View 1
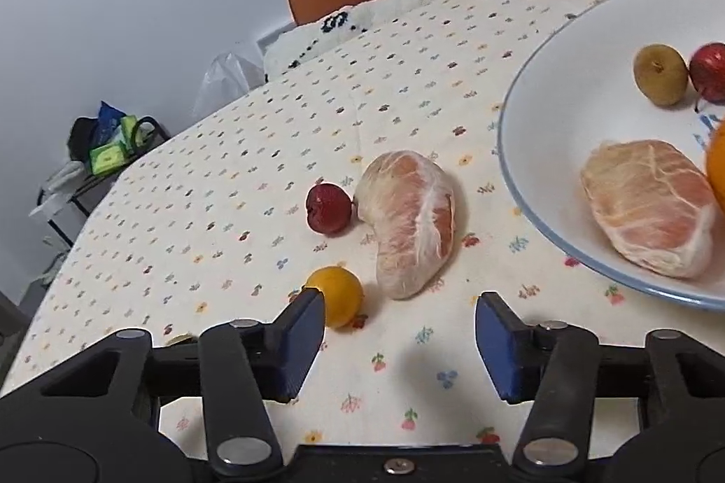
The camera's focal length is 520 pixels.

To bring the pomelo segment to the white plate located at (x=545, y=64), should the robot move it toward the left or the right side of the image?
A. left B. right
B. right
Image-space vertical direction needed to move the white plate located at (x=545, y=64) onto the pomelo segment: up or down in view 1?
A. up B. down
B. down
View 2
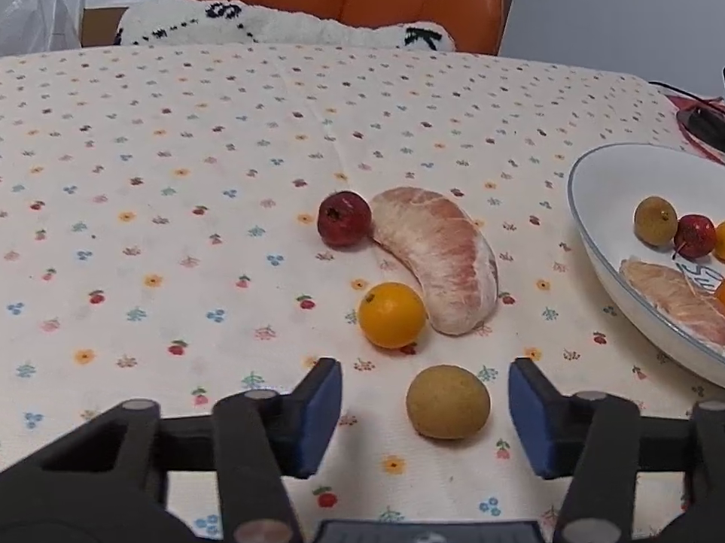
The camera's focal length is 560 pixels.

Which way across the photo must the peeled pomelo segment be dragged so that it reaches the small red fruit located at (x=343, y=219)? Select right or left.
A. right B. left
B. left
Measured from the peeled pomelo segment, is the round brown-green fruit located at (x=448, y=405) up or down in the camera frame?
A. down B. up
A. down
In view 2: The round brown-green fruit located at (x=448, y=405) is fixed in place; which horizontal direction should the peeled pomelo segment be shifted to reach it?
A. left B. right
A. left
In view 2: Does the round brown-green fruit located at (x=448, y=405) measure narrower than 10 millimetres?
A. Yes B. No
B. No
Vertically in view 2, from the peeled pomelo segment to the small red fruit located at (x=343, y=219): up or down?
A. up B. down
A. up
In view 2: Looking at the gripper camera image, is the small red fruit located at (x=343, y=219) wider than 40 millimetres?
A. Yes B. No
B. No
